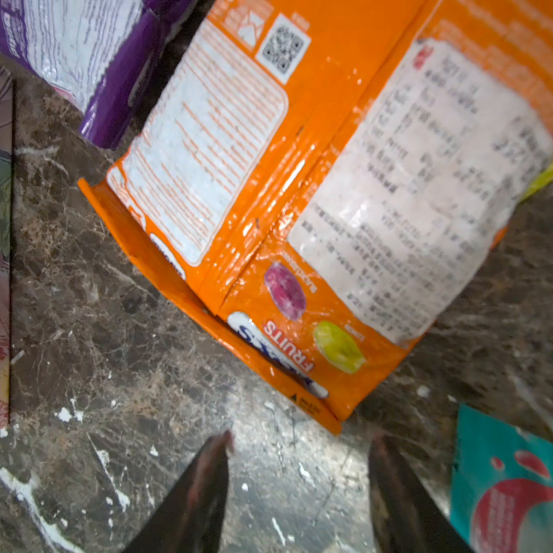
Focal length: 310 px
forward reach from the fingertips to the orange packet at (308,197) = 0.026 m
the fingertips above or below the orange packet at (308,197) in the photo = below
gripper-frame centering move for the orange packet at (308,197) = 0.005 m right / 0.066 m up
